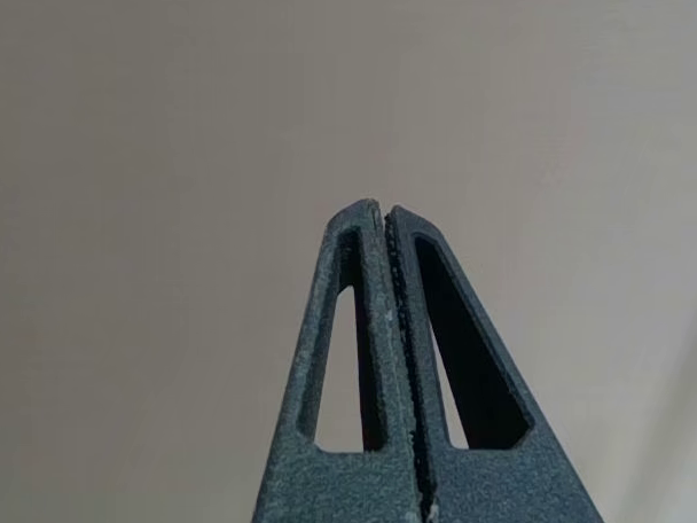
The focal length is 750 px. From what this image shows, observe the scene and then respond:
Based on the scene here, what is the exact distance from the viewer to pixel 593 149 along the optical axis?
332 millimetres

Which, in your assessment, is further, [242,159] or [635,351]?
[635,351]

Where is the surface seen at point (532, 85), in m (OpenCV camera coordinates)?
(0.074, -0.070, 0.303)

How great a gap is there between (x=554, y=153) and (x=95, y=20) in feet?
0.64

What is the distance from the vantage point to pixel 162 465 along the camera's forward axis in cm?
34.8

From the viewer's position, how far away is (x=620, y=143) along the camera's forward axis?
0.34m

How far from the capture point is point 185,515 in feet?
1.22

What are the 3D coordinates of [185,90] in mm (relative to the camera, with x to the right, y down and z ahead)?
(-56, -59, 254)

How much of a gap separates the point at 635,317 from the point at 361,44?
0.768 feet

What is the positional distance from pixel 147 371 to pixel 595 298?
0.745ft

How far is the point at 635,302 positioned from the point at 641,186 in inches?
2.99

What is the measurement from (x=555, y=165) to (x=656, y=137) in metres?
0.05

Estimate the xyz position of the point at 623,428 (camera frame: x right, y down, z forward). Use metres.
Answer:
(0.170, 0.104, 0.469)

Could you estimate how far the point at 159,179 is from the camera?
0.27m

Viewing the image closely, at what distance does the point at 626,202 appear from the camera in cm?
35.8

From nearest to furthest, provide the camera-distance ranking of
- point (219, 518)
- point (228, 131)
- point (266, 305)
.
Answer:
point (228, 131)
point (266, 305)
point (219, 518)

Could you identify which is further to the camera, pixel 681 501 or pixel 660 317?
pixel 681 501

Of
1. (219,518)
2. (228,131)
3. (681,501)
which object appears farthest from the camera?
(681,501)

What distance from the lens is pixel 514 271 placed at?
0.36m

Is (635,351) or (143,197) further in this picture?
(635,351)

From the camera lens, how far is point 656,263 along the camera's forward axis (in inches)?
15.40

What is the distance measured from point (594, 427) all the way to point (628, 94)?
22.1 centimetres

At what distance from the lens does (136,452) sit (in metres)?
0.34
